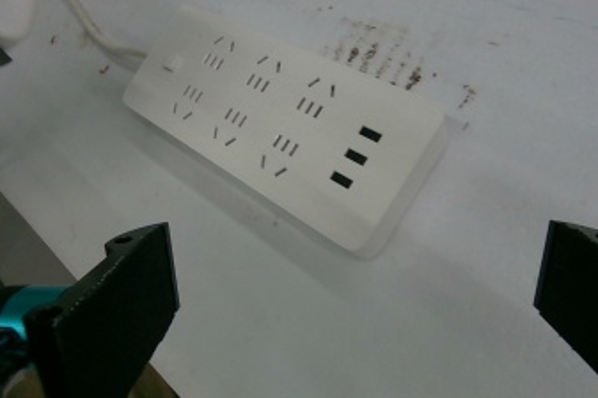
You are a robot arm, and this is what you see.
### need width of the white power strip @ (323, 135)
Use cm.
8cm

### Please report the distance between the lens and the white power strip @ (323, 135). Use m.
0.21m

